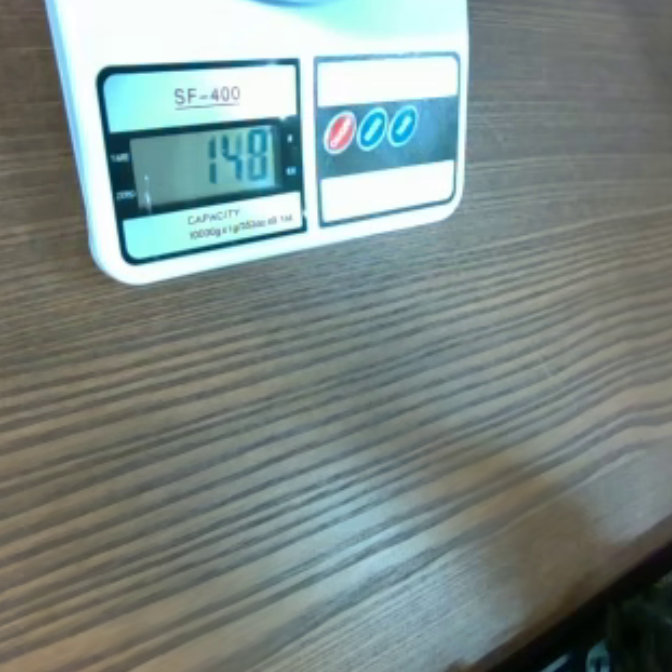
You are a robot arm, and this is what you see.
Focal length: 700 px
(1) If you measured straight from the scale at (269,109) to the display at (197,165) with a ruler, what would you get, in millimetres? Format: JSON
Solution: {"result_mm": 30}
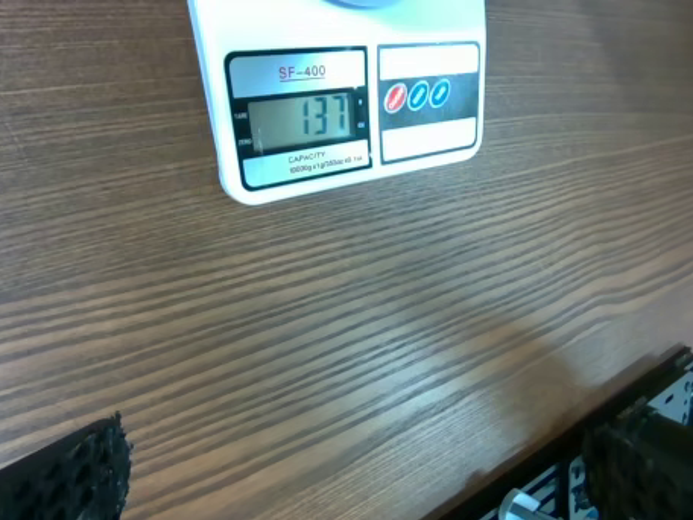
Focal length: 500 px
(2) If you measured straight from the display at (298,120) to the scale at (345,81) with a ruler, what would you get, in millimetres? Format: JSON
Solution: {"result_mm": 29}
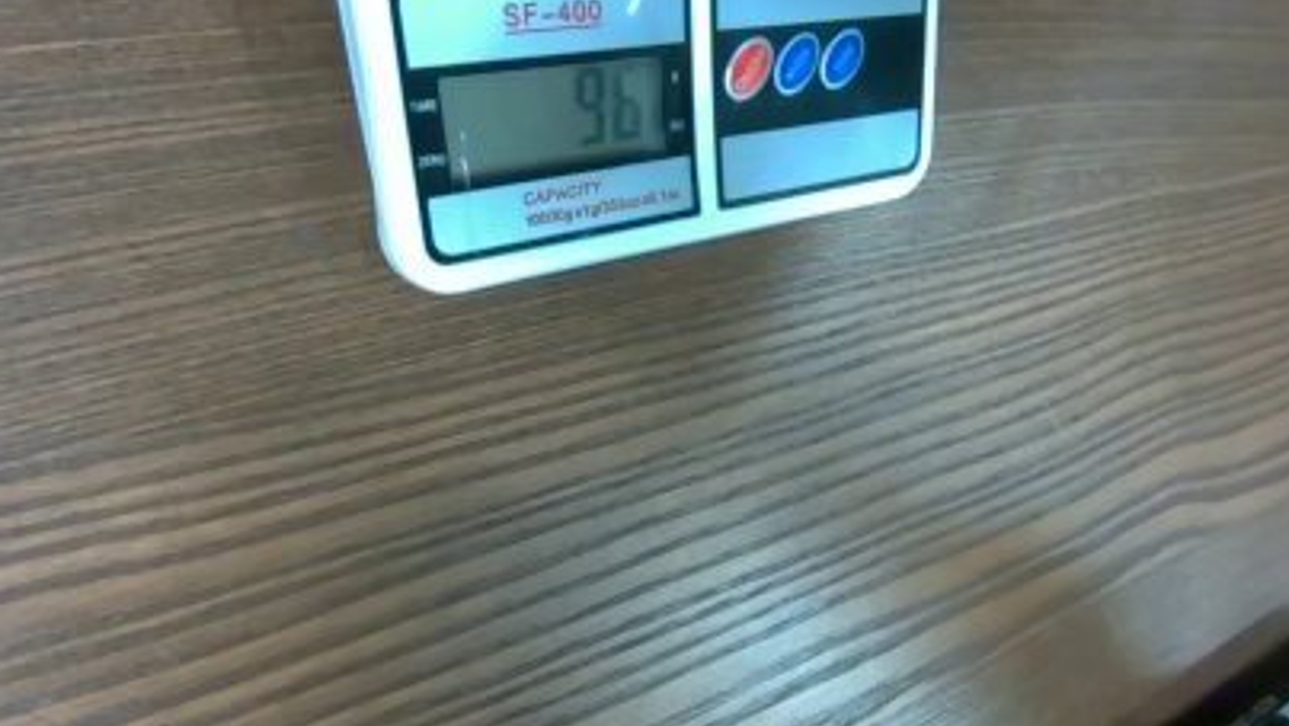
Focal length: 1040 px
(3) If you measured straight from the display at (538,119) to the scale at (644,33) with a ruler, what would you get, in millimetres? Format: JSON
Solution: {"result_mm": 31}
